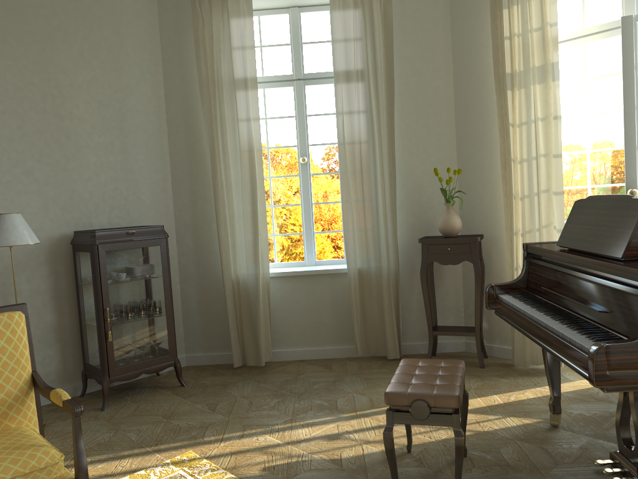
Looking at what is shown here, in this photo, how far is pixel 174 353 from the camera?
15.3ft

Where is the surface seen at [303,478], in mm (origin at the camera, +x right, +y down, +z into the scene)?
(-87, 1300, 3013)

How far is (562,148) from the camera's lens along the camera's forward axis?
472 centimetres

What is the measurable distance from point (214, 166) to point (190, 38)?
125 centimetres

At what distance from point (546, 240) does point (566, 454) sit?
1.87m

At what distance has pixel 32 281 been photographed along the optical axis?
4413 mm

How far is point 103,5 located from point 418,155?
3.08 metres

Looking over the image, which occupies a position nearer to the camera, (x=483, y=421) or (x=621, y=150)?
(x=483, y=421)

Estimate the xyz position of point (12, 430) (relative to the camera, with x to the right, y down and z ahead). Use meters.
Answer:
(-1.36, 0.84, 2.45)

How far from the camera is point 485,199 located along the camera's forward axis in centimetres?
495

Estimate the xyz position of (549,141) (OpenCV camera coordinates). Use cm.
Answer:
(181, -77, 435)

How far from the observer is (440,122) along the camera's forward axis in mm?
5111

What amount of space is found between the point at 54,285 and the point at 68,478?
8.40ft

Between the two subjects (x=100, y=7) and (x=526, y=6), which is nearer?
(x=526, y=6)

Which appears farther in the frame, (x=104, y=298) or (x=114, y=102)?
(x=114, y=102)

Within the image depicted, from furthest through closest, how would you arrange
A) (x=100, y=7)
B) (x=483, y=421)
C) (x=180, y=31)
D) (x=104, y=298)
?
(x=180, y=31) > (x=100, y=7) > (x=104, y=298) > (x=483, y=421)

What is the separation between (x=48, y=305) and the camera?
4501 mm

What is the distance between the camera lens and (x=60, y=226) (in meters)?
4.56

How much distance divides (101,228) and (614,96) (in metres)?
4.38

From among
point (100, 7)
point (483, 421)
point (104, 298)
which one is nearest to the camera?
point (483, 421)

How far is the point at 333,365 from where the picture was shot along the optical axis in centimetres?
504

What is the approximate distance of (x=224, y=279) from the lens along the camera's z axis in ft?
16.5

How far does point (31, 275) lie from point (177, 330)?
141 centimetres
